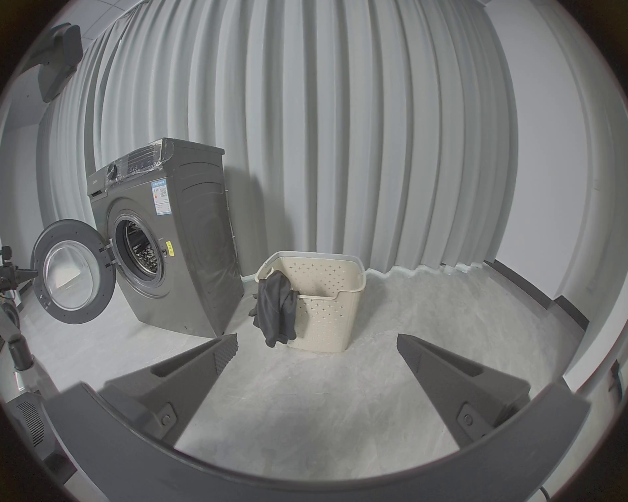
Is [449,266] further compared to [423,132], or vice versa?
[449,266]

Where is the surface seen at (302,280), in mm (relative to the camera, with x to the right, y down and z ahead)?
(-55, 141, 823)

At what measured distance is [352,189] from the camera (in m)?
1.005

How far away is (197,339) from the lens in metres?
0.687

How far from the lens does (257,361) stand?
62.8 cm

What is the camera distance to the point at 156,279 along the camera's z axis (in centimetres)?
55.7

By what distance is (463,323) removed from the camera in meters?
0.736

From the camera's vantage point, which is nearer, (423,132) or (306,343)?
(306,343)

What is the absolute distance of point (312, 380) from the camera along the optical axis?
562mm

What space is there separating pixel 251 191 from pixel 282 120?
18.77 inches

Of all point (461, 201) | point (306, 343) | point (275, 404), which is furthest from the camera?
point (461, 201)

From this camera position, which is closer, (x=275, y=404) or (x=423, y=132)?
(x=275, y=404)

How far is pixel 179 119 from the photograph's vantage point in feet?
2.449

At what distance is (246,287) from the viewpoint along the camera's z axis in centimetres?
110.8

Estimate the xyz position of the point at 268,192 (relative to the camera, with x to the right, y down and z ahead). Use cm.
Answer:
(-27.0, -35.1, 97.1)

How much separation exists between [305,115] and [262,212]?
0.615 m

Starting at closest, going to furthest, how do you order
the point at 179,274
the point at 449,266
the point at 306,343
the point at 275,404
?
1. the point at 275,404
2. the point at 179,274
3. the point at 306,343
4. the point at 449,266

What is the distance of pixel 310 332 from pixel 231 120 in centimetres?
117.6

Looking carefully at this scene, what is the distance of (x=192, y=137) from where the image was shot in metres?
0.797

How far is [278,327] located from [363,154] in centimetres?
98.3

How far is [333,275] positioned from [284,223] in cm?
54.0

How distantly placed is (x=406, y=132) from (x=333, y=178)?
52.7 centimetres

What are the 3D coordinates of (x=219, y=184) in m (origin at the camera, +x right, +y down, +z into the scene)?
(-0.448, -0.315, 0.719)
